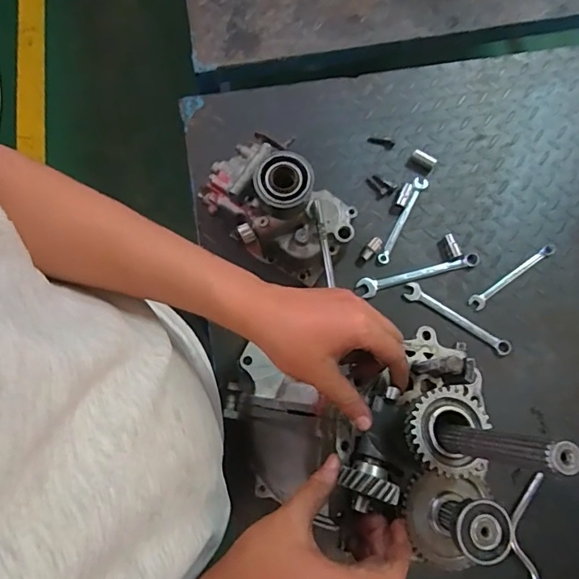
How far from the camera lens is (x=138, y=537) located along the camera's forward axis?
262 mm

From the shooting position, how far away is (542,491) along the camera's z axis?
2.289ft

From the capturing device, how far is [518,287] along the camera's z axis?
2.452 ft

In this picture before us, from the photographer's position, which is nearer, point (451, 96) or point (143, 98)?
point (451, 96)

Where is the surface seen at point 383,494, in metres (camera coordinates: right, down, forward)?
(0.069, 0.150, 0.353)

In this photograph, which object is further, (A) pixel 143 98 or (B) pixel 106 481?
(A) pixel 143 98

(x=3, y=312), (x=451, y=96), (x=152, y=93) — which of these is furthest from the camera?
(x=152, y=93)

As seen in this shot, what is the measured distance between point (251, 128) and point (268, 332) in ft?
1.699

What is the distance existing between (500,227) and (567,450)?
58.6cm

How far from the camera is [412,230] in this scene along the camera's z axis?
760 millimetres

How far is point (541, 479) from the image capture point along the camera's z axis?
68.3 centimetres

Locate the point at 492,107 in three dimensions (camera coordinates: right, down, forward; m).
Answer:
(0.338, -0.303, 0.800)

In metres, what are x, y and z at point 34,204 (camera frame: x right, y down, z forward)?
(-0.183, -0.061, 0.345)

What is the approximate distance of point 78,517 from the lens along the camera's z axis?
21.3 cm

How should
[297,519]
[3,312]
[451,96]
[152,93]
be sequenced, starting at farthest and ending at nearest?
[152,93]
[451,96]
[297,519]
[3,312]

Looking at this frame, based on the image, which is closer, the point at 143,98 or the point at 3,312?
the point at 3,312

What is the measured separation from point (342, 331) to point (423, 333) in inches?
4.19

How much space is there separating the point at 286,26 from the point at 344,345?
26.75 inches

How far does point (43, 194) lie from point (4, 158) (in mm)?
34

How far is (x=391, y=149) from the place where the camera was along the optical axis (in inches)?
30.92

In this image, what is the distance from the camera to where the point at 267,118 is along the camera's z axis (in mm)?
790

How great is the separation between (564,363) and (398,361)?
0.478 meters

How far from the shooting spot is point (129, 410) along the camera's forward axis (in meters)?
0.274
